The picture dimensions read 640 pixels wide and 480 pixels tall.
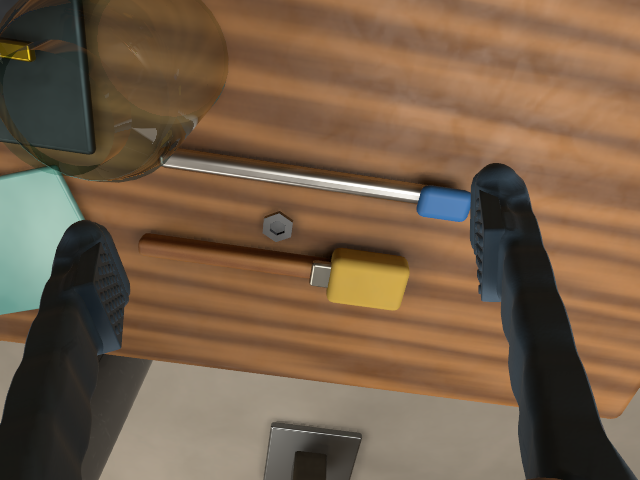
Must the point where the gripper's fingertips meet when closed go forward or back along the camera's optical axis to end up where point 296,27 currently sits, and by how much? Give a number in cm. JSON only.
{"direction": "forward", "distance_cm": 23.4}

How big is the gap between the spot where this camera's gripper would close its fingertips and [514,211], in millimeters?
74

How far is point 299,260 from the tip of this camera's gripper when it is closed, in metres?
0.33

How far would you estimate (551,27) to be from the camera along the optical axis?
1.328ft

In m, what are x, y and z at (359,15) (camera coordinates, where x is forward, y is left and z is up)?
(0.405, -0.033, 0.186)

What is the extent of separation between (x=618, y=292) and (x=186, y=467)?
199.5cm

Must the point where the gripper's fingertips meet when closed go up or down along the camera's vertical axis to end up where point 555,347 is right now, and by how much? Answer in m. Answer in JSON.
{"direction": "down", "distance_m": 0.025}

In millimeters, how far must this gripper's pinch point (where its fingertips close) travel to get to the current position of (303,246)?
343

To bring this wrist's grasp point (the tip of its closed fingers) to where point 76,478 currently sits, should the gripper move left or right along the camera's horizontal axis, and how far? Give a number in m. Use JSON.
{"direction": "left", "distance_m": 0.042}

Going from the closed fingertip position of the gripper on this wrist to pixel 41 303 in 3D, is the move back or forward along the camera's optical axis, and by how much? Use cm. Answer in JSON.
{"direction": "back", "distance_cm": 4.1}

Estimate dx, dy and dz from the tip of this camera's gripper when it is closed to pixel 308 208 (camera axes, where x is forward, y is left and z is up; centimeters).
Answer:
(32.0, 0.2, 2.9)

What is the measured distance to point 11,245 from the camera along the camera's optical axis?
52.1 cm

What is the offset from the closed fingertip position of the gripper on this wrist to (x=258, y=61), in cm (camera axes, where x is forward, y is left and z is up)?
(24.9, 4.4, 15.2)

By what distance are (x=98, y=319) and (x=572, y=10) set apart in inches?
16.79

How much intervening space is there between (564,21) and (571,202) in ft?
0.56

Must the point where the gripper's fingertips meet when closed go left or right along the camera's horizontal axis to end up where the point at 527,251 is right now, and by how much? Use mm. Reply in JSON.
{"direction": "right", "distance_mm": 63}

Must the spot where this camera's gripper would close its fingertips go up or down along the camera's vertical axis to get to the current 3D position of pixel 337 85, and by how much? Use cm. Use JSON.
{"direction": "up", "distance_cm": 13.4}

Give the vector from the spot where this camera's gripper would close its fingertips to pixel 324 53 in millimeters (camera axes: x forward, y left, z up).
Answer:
(244, -13, 157)

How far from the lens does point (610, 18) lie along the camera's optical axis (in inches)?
15.75

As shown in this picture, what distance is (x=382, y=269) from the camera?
491 mm
